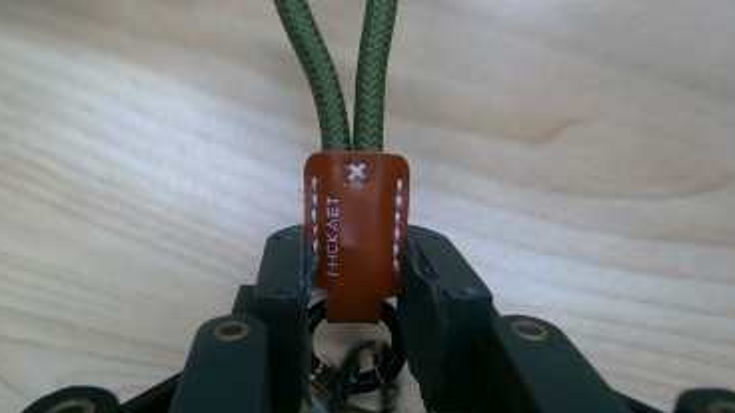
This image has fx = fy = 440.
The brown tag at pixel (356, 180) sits 9cm from the camera.
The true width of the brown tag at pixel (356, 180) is 2cm.
